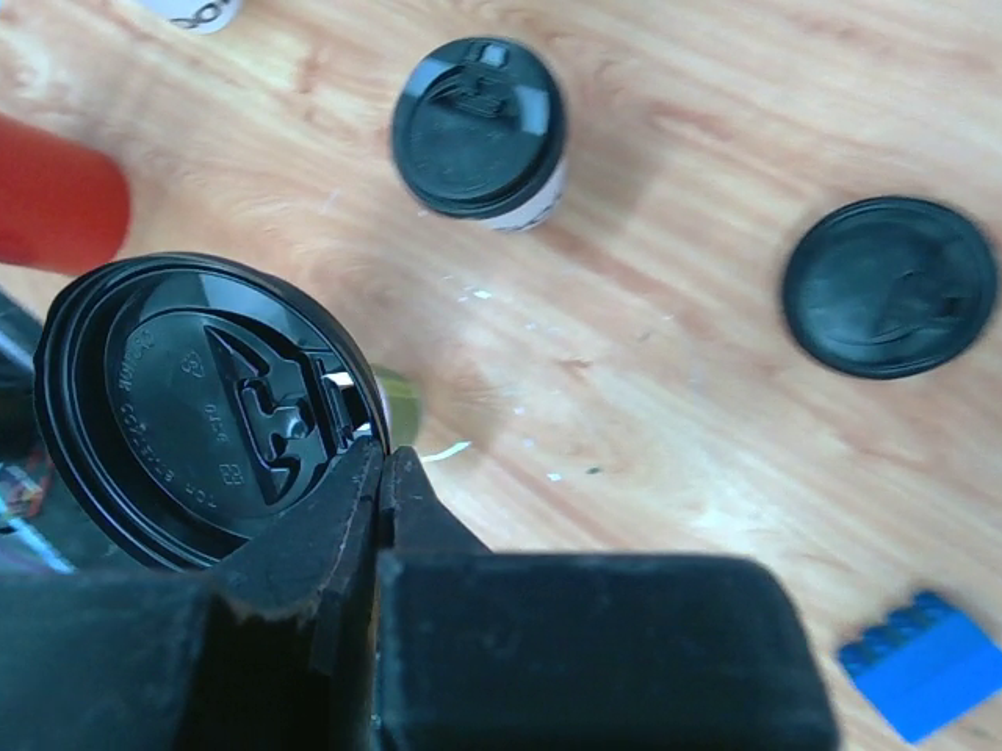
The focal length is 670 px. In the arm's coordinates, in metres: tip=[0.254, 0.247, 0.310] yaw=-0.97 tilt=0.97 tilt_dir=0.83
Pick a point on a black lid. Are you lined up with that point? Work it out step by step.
Black lid: pixel (890, 282)
Where the gripper would land if lowered straight down: (554, 421)
Error right in the picture ≈ 0.175 m
Error up in the picture ≈ 0.072 m
Picture right, in the arm's axes = (cos(yaw), sin(yaw)) = (cos(-0.97), sin(-0.97)) = (0.565, -0.825)
Picture up, in the arm's axes = (-sin(yaw), cos(yaw)) = (0.825, 0.565)
Move = error right × picture right + error up × picture up = 0.175 × (0.565, -0.825) + 0.072 × (0.825, 0.565) = (0.158, -0.104) m
Target = tip + move = (0.254, 0.247) + (0.158, -0.104) = (0.412, 0.143) m
Distance to move = √(0.158² + (-0.104)²) = 0.189 m
Lined up (within 0.02 m)? 0.189 ≥ 0.02, so no
